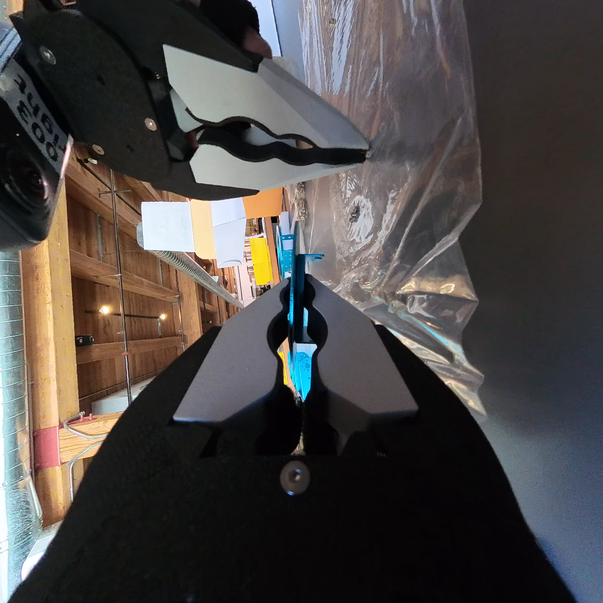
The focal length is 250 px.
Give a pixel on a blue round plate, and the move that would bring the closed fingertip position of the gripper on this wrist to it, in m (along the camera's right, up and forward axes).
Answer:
[295,293], offset (-0.003, -0.011, -0.035)

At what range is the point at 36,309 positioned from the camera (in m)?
2.342

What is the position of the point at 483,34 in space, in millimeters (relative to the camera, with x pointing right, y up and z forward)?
(50, 73, 69)

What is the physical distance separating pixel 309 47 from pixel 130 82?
183 mm

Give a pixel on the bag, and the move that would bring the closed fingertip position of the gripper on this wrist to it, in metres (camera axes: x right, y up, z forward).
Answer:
(408,163), offset (0.045, 0.044, -0.045)

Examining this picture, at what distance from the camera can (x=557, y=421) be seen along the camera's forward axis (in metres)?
0.063

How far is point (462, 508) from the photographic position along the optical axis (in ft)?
0.150

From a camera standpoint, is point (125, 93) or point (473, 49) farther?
point (125, 93)

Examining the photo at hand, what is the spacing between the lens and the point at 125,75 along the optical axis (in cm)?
11.4

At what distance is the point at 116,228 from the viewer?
3962 mm

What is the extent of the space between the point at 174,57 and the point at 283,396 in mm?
147

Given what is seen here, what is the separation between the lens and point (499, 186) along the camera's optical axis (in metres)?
0.070

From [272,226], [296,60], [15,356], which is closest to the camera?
[296,60]

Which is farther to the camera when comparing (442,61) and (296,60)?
(296,60)

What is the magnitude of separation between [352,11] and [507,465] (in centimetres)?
22.2

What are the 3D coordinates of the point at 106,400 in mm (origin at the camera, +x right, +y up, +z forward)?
(-2878, -1461, 3730)

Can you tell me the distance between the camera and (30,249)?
238.5 cm

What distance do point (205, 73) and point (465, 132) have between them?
11.1 cm

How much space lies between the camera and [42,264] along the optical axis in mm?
2393
